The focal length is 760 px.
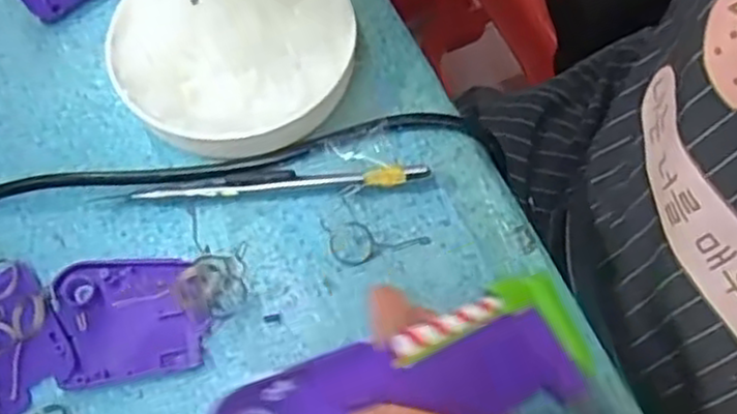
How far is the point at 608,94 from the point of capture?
491 mm

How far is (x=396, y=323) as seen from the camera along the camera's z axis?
244 millimetres

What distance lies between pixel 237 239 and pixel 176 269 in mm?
28

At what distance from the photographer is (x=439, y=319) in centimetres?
24.6

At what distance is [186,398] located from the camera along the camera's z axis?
29.8 centimetres

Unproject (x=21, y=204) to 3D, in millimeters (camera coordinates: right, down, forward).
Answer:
(-153, -1, 335)

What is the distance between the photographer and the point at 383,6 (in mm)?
371

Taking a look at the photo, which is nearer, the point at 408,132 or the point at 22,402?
the point at 22,402

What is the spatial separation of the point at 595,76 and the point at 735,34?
25.0cm

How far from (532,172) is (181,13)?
0.248m

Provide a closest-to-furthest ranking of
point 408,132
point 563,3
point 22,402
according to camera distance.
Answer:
1. point 22,402
2. point 408,132
3. point 563,3

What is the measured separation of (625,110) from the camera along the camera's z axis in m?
0.378

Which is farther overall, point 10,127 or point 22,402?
point 10,127

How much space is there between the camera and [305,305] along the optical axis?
31.1 centimetres

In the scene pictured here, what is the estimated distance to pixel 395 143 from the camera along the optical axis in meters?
0.337

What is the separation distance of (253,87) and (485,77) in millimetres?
906

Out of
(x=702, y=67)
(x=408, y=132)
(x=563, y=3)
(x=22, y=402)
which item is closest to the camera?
(x=702, y=67)

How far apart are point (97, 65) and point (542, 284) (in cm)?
23.3

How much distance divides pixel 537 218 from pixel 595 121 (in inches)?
2.83

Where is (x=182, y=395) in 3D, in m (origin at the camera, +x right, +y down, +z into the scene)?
(-0.073, 0.074, 0.299)

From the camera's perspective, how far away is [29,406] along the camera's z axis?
0.298 metres

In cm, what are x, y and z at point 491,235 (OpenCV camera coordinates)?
(5.2, 1.2, 32.1)

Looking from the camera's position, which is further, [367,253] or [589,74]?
[589,74]
